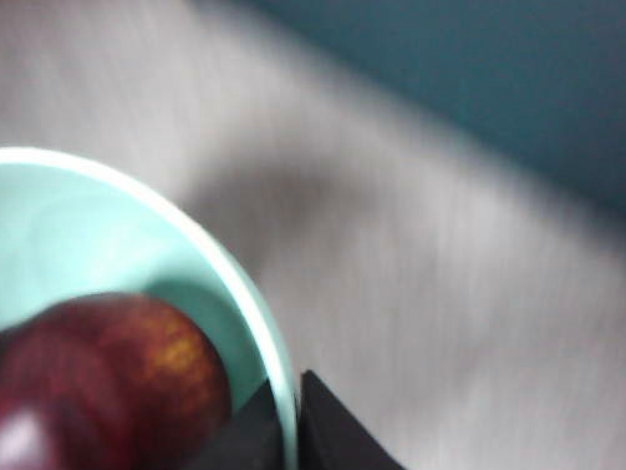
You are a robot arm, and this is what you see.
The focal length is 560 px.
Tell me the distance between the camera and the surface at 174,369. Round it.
5 in

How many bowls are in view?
Just one.

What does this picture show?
A close-up view of dark red, plum-like fruit in a pale teal bowl at the left, with a black gripper tip at the bowl's rim and a blurry grey surface and dark teal area behind.

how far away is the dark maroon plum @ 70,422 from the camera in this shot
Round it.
4 in

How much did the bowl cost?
The photo doesn't show what the bowl cost, so I can't tell.

